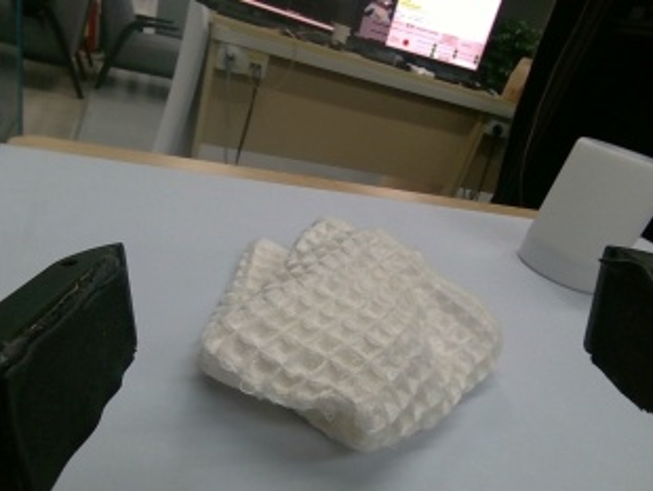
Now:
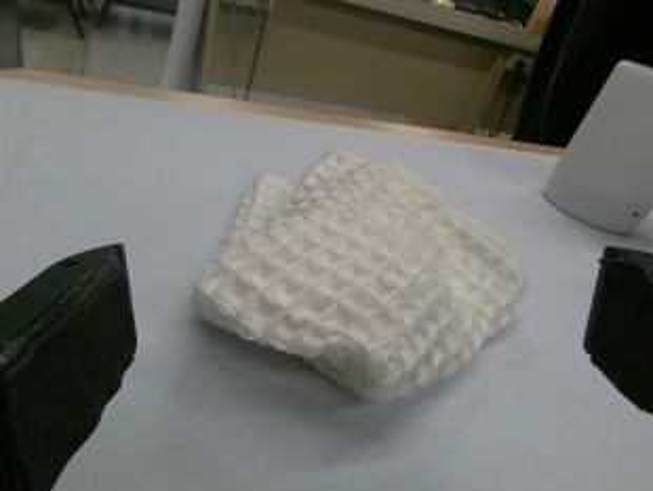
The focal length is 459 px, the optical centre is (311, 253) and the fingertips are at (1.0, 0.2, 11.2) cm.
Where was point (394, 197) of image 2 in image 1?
[379, 262]
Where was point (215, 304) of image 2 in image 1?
[219, 361]
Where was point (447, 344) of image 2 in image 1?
[427, 398]
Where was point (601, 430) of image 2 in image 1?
[573, 480]
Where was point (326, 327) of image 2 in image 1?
[317, 382]
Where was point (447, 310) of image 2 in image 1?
[427, 367]
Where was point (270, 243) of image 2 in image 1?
[268, 306]
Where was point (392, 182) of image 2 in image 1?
[377, 248]
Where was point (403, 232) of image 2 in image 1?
[386, 295]
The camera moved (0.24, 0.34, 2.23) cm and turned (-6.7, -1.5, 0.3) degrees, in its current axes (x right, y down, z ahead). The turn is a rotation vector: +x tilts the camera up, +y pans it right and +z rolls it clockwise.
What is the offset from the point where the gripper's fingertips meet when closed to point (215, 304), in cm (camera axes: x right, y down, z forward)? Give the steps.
Match in image 1: (219, 361)
Lens distortion: small
Corrected for the turn = (219, 361) rotated by (6.7, 1.5, -0.3) degrees = (234, 306)
Parallax in x = 234 - 215 = 19 px
Pixels from centre = 234 - 311 = -77 px
Depth = (focal length * move right - pixels from centre * move ahead) / parallax = (459 * 0.24 - (-77) * 2.23) / 19 = (110.16 - (-171.71)) / 19 = 281.87 / 19 = 14.8 cm
Right of the camera = (x - centre x) * depth / focal length = (215 - 311) * 14.8 / 459 = -3.1 cm
Down from the camera = (y - centre y) * depth / focal length = (304 - 253) * 14.8 / 459 = 1.6 cm
From the fingertips = (right, down, depth) - fingertips = (-3.1, 1.6, 14.8) - (1.0, 0.2, 11.2) = (-4.1, 1.4, 3.6) cm
Would the fingertips close on that exact spot? no
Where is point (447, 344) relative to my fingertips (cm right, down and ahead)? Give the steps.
Match in image 1: (427, 398)
Lens distortion: small
Corrected for the turn = (427, 398) rotated by (6.7, 1.5, -0.3) degrees = (437, 341)
Parallax in x = 437 - 447 = -10 px
Pixels from centre = 437 - 311 = 126 px
Depth = (focal length * move right - pixels from centre * move ahead) / parallax = (459 * 0.24 - 126 * 2.23) / (-10) = (110.16 - 280.98) / (-10) = -170.82 / (-10) = 17.1 cm
Right of the camera = (x - centre x) * depth / focal length = (447 - 311) * 17.1 / 459 = 5.1 cm
Down from the camera = (y - centre y) * depth / focal length = (344 - 253) * 17.1 / 459 = 3.4 cm
From the fingertips = (right, down, depth) - fingertips = (5.1, 3.4, 17.1) - (1.0, 0.2, 11.2) = (4.1, 3.2, 5.9) cm
Would the fingertips close on that exact spot? no
